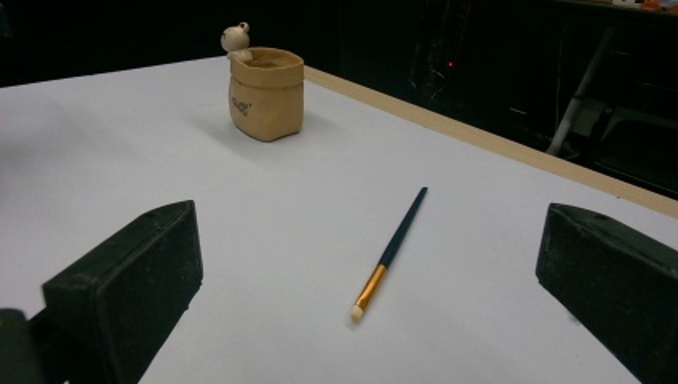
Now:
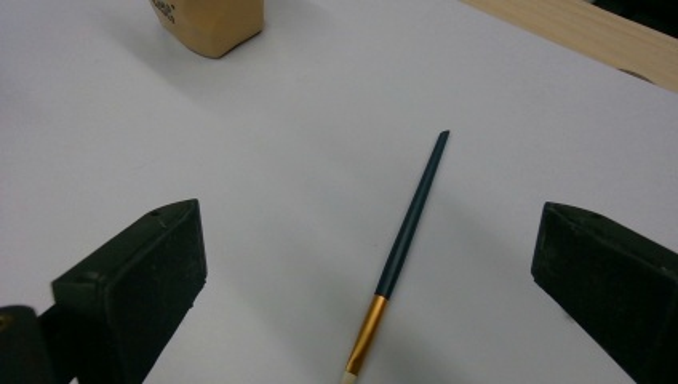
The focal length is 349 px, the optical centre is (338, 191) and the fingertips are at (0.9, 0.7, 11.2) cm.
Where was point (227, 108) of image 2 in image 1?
[273, 166]
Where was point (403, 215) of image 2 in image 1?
[397, 227]
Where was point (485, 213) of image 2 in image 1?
[456, 232]
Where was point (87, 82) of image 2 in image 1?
[174, 145]
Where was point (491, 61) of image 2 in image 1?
[455, 159]
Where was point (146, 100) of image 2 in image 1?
[215, 157]
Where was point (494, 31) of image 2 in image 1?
[457, 145]
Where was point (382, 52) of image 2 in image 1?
[382, 149]
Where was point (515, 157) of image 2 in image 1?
[475, 205]
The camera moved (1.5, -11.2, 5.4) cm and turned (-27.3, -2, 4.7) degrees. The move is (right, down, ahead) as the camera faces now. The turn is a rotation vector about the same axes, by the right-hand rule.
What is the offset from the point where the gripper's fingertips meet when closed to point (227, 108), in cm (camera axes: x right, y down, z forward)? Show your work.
In image 1: (273, 166)
Lens distortion: small
Corrected for the turn = (273, 166) rotated by (27.3, 2, -4.7) degrees = (266, -15)
Disparity in y = -15 - 108 = -123 px
Pixels from centre = -15 - 191 = -206 px
Depth = (focal length · move down - pixels from centre · move ahead) / disparity = (349 · (-11.2) - (-206) · 5.4) / (-123) = (-3908.8 - (-1112.4)) / (-123) = -2796.4 / (-123) = 22.7 cm
Right of the camera = (x - centre x) · depth / focal length = (227 - 338) · 22.7 / 349 = -7.2 cm
Down from the camera = (y - centre y) · depth / focal length = (108 - 191) · 22.7 / 349 = -5.4 cm
Offset = (right, down, depth) - fingertips = (-7.2, -5.4, 22.7) - (0.9, 0.7, 11.2) = (-8.1, -6.1, 11.5) cm
Would closing now pinch that exact spot? no
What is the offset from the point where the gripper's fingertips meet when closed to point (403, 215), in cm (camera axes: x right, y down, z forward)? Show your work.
In image 1: (397, 227)
Lens distortion: small
Corrected for the turn = (397, 227) rotated by (27.3, 2, -4.7) degrees = (410, 48)
Disparity in y = 48 - 215 = -167 px
Pixels from centre = 48 - 191 = -143 px
Depth = (focal length · move down - pixels from centre · move ahead) / disparity = (349 · (-11.2) - (-143) · 5.4) / (-167) = (-3908.8 - (-772.2)) / (-167) = -3136.6 / (-167) = 18.8 cm
Right of the camera = (x - centre x) · depth / focal length = (403 - 338) · 18.8 / 349 = 3.5 cm
Down from the camera = (y - centre y) · depth / focal length = (215 - 191) · 18.8 / 349 = 1.3 cm
Offset = (right, down, depth) - fingertips = (3.5, 1.3, 18.8) - (0.9, 0.7, 11.2) = (2.6, 0.6, 7.6) cm
Would closing now pinch that exact spot? no
